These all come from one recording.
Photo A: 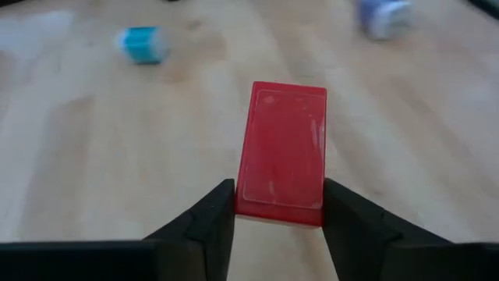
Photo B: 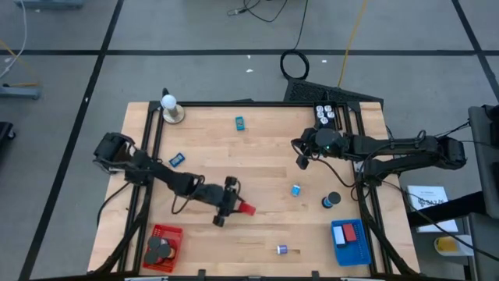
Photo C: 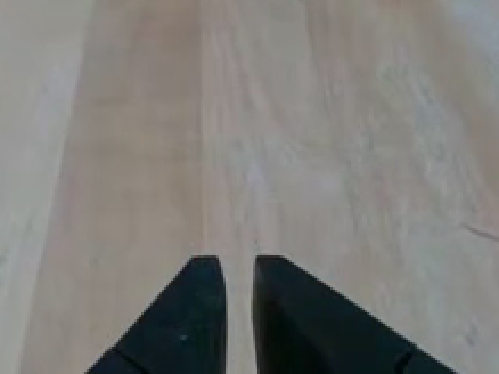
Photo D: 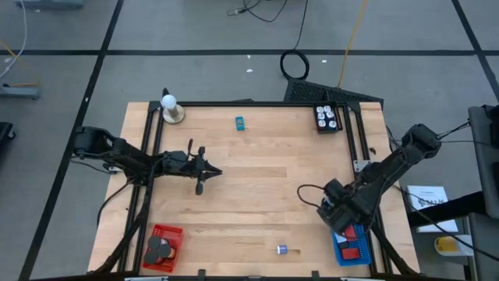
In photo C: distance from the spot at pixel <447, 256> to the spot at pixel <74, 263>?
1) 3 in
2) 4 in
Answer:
2)
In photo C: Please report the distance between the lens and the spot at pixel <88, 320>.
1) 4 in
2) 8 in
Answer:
2)
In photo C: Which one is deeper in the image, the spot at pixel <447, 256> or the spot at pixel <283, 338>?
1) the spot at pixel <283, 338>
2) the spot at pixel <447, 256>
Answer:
2)
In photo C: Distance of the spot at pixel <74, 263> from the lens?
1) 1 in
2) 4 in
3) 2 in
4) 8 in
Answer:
4)
